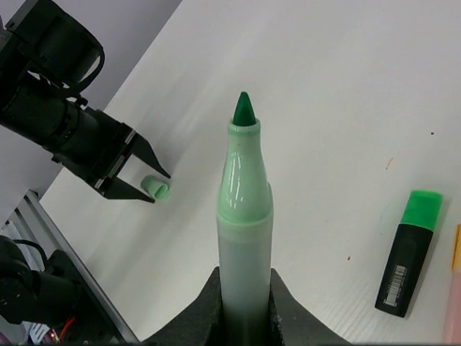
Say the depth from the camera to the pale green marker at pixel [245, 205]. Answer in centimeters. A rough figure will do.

8

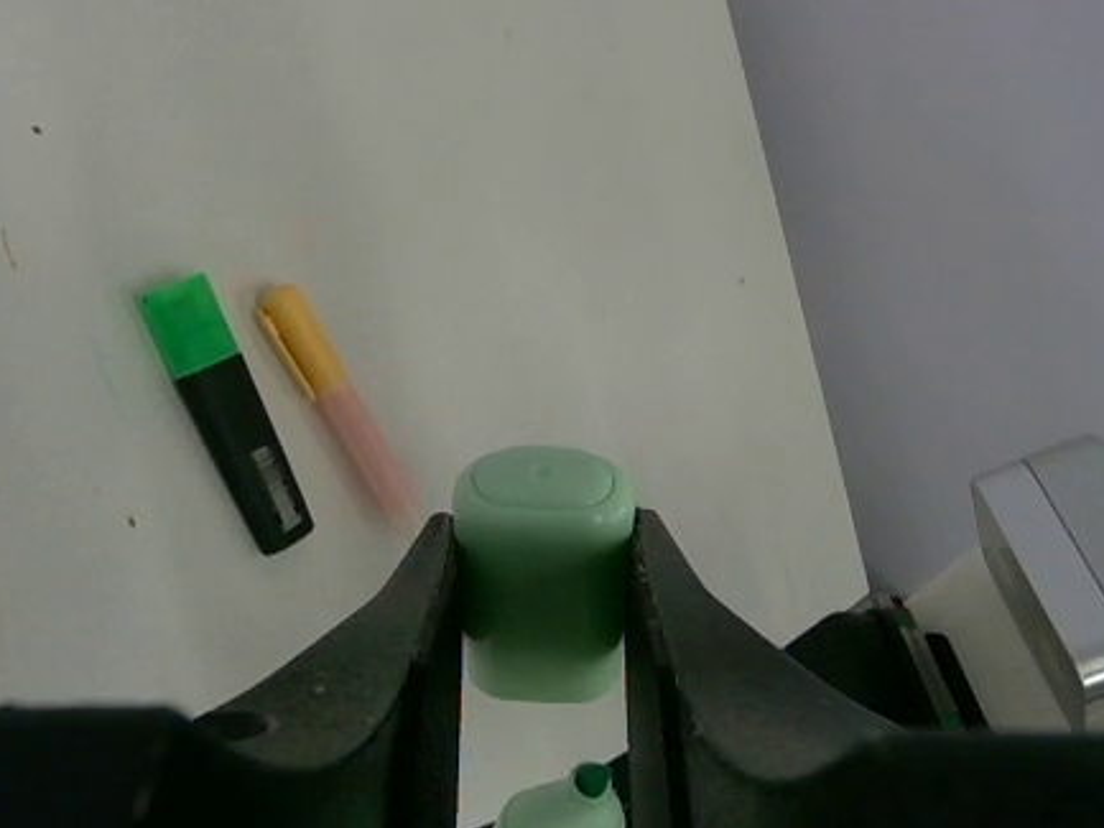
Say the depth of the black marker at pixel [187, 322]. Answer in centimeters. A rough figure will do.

35

